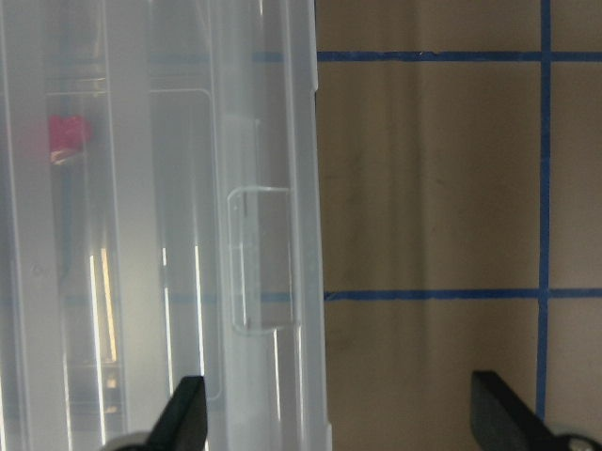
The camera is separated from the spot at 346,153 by 0.439 metres.
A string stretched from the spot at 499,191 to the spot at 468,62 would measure 0.133 metres.
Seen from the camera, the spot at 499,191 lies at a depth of 0.444 metres.
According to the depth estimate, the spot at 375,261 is 0.446 metres from the camera.
